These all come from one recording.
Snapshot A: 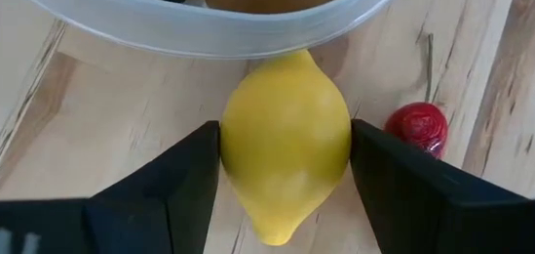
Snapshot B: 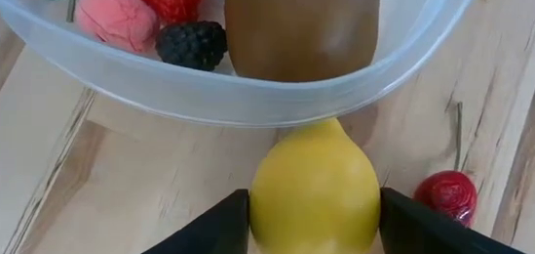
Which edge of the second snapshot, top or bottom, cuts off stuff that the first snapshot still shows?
bottom
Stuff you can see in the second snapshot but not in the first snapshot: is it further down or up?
up
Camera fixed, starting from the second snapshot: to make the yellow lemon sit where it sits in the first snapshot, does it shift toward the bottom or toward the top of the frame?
toward the top
